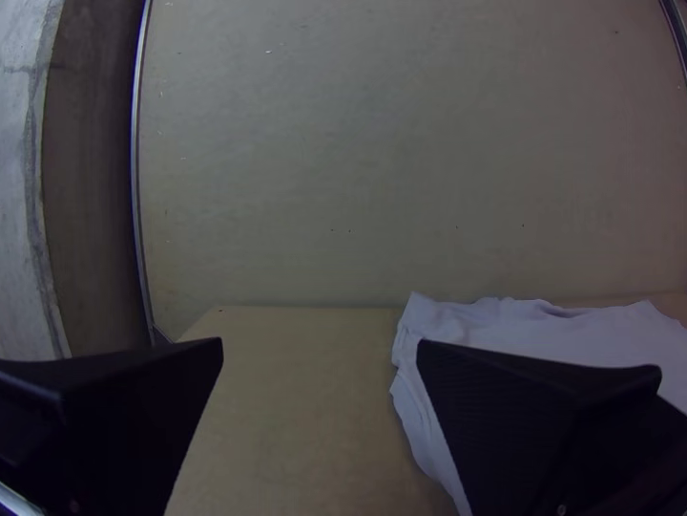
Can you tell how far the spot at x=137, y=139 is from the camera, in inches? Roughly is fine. 20 in
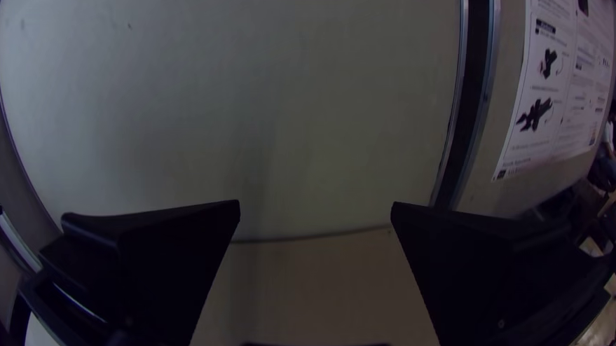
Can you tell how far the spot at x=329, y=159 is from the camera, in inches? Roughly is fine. 20 in
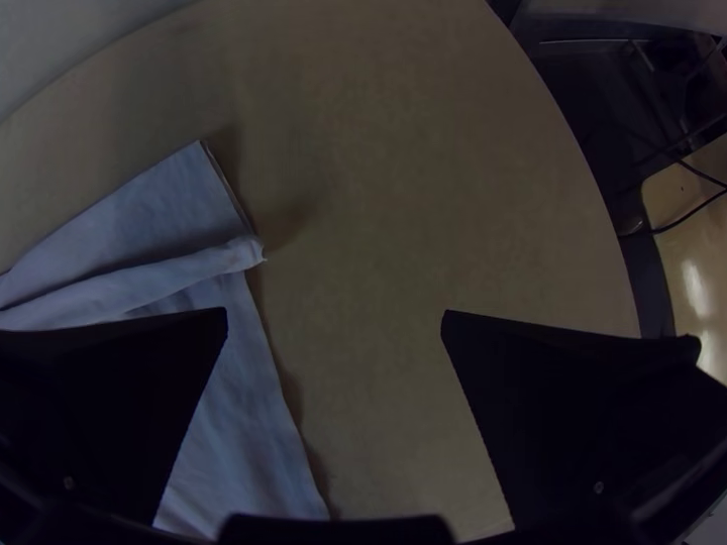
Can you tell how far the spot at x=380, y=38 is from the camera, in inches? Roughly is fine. 10 in
